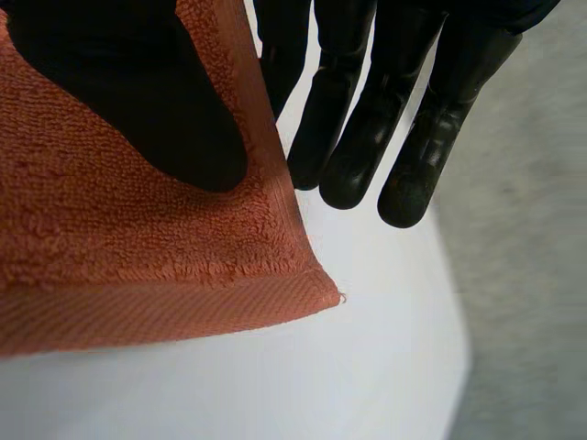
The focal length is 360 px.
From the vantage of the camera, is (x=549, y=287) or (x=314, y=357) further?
(x=549, y=287)

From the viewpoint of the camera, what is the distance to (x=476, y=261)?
1.825 feet

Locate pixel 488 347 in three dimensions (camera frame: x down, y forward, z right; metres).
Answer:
(0.209, 0.571, 0.316)

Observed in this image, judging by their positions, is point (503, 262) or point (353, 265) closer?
point (353, 265)

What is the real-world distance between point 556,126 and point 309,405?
46.1 cm

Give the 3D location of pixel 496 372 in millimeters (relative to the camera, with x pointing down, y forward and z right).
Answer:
(250, 574, 331)

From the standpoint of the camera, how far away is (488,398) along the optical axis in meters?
0.585

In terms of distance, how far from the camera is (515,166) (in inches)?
19.81

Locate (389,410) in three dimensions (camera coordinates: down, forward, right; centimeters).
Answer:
(21.7, 40.2, 11.1)

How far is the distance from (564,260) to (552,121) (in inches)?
7.44

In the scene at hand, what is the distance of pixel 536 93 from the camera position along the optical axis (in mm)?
472

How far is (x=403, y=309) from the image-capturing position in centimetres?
44.2

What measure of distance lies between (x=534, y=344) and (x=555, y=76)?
1.236 feet

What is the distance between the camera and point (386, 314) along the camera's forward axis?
16.38 inches

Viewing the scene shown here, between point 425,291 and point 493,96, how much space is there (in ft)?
0.949

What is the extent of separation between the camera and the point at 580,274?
18.99 inches

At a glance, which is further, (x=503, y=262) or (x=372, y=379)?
(x=503, y=262)

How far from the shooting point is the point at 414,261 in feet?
1.548

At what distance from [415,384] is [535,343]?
0.740ft

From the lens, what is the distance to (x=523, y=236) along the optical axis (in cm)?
51.3
